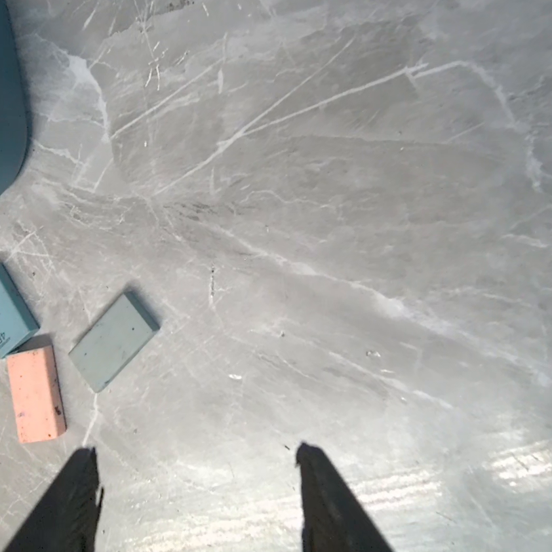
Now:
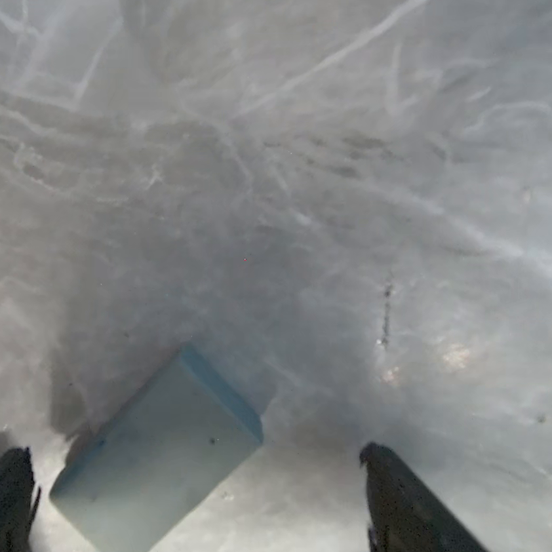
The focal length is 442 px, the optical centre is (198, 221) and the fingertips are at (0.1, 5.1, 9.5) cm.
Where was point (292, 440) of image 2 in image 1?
[174, 340]
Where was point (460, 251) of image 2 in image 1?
[242, 253]
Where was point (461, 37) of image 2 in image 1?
[237, 164]
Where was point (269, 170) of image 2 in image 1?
[165, 217]
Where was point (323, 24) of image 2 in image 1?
[185, 160]
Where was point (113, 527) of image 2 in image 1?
[92, 369]
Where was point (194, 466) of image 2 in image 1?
[125, 340]
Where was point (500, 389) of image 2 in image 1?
[262, 318]
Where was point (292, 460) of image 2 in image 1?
[173, 351]
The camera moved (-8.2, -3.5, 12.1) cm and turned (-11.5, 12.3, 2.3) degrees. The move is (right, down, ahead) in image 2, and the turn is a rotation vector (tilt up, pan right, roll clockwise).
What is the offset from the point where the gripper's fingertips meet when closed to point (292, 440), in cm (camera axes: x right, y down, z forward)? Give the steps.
Same point in image 1: (174, 340)
Lens distortion: small
With the camera's turn undone = (174, 340) rotated by (11.5, -12.3, -2.3) degrees = (81, 253)
Parallax in x = 81 - 292 = -211 px
Pixels from centre = 81 - 198 = -117 px
Depth = (focal length · move right - pixels from centre · move ahead) / parallax = (442 · (-8.2) - (-117) · 12.1) / (-211) = (-3624.4 - (-1415.7)) / (-211) = -2208.7 / (-211) = 10.5 cm
Right of the camera ≈ 2.2 cm
Down from the camera ≈ 4.8 cm
Offset = (right, down, depth) - fingertips = (2.2, 4.8, 10.5) - (0.1, 5.1, 9.5) = (2.1, -0.3, 1.0) cm
Between the fingers? maybe
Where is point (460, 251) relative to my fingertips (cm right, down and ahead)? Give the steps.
Same point in image 1: (242, 253)
Lens distortion: small
With the camera's turn undone = (242, 253) rotated by (11.5, -12.3, -2.3) degrees = (146, 164)
Parallax in x = 146 - 460 = -314 px
Pixels from centre = 146 - 198 = -52 px
Depth = (focal length · move right - pixels from centre · move ahead) / parallax = (442 · (-8.2) - (-52) · 12.1) / (-314) = (-3624.4 - (-629.2)) / (-314) = -2995.2 / (-314) = 9.5 cm
Right of the camera = (x - centre x) · depth / focal length = (460 - 198) · 9.5 / 442 = 5.6 cm
Down from the camera = (y - centre y) · depth / focal length = (251 - 221) · 9.5 / 442 = 0.6 cm
Offset = (right, down, depth) - fingertips = (5.6, 0.6, 9.5) - (0.1, 5.1, 9.5) = (5.5, -4.5, 0.0) cm
Between the fingers? no
